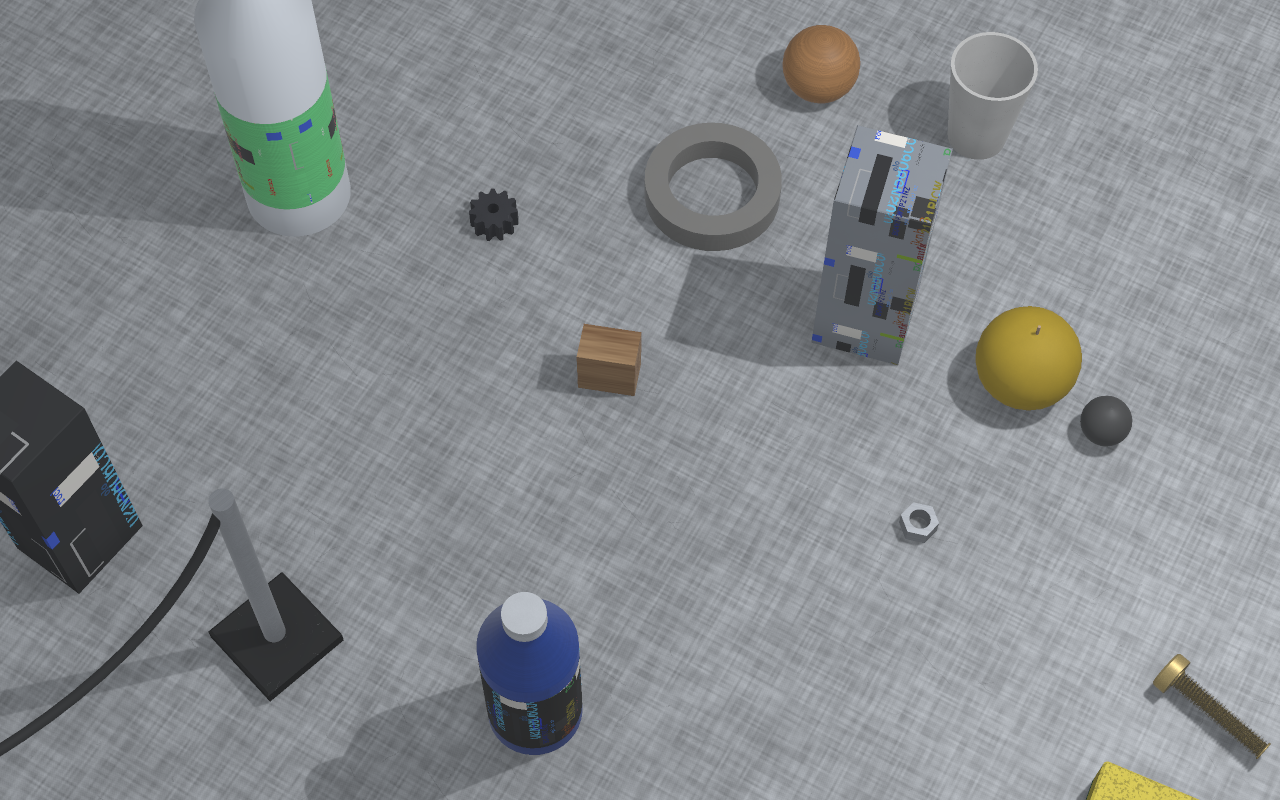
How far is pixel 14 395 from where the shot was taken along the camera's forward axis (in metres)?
1.373

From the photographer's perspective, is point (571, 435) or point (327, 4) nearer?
point (571, 435)

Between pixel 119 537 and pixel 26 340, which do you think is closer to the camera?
pixel 119 537

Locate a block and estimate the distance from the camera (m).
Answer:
[609,359], 1.552 m

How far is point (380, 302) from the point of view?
1.634 metres

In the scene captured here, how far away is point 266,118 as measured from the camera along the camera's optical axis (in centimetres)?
152.3

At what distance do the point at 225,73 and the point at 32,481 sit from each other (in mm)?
340

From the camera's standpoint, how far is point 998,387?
1547 millimetres

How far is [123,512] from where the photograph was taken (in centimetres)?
149.6

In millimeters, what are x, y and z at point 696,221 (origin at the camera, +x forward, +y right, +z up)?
(1645, 47, 147)

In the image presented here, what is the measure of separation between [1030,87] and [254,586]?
741 mm

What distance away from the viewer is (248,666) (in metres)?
1.463

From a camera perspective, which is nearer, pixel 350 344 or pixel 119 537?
pixel 119 537

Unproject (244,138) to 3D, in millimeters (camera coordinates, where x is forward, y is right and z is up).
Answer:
(1554, -308, 204)

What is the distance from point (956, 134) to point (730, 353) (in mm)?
281

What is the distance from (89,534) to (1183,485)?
2.741 ft

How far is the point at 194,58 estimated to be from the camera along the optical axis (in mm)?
1755

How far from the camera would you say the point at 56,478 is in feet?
4.554
